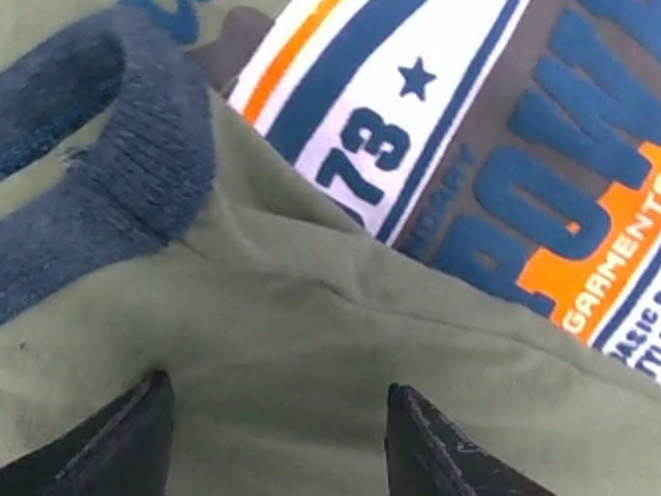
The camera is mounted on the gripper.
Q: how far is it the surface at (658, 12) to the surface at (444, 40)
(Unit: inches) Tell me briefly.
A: I'd say 1.7 inches.
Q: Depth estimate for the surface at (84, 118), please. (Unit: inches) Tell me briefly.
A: Close to 5.0 inches.
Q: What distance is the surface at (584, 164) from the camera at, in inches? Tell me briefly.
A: Around 6.1 inches.
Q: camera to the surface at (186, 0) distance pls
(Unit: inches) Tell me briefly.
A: It's about 5.2 inches away.
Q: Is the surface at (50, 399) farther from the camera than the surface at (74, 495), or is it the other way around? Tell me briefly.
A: It's the surface at (50, 399).
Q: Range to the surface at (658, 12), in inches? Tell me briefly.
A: 5.9 inches, roughly.
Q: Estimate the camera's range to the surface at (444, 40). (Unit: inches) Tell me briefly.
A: Estimated at 5.6 inches.
